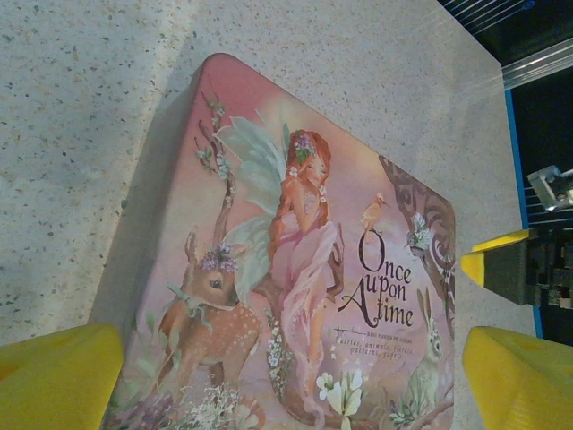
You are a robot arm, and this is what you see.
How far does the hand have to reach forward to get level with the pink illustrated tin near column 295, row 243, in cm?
8.7

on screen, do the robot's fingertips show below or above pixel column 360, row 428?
Above.

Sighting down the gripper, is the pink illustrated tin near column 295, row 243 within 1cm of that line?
No.

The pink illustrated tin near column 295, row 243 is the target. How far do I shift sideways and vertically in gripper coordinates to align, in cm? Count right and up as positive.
(0.2, -2.3)

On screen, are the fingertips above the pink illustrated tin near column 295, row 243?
No.

